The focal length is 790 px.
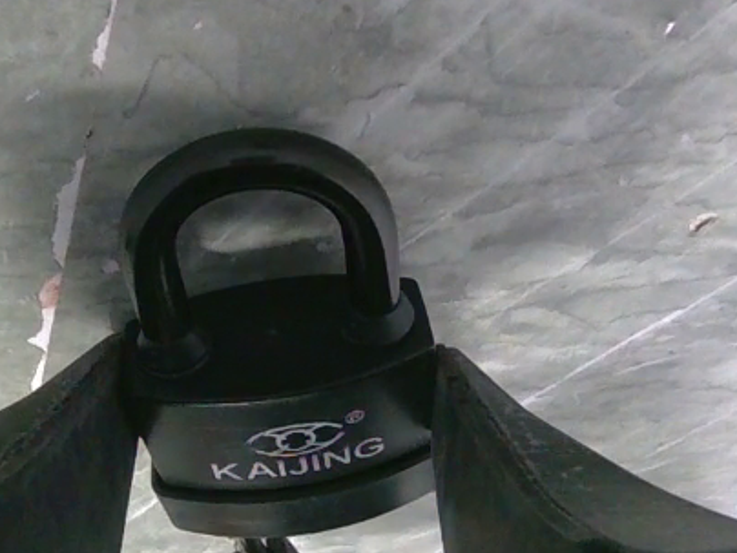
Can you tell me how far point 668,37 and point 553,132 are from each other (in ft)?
0.070

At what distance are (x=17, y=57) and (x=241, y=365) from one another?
5.8 cm

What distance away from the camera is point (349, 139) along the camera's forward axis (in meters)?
0.119

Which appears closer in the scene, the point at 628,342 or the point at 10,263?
the point at 10,263

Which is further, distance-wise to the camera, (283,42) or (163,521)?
(163,521)

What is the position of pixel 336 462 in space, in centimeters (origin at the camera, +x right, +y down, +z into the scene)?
(-0.6, 3.3, 14.2)

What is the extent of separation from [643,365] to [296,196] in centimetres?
11.7

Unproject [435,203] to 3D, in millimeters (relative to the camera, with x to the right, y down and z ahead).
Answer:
(11, -12, 135)

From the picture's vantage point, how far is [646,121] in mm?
130

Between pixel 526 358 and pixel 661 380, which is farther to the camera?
pixel 661 380

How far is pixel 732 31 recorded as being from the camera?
0.117 meters

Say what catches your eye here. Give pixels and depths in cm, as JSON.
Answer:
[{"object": "black KAIJING padlock", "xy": [281, 407], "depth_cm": 12.7}]

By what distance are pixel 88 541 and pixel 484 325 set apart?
94 millimetres

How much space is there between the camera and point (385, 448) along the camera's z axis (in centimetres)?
14.3

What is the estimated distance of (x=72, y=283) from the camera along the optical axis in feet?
0.431

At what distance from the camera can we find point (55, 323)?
139 millimetres

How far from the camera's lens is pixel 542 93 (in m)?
0.119

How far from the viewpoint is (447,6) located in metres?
0.103
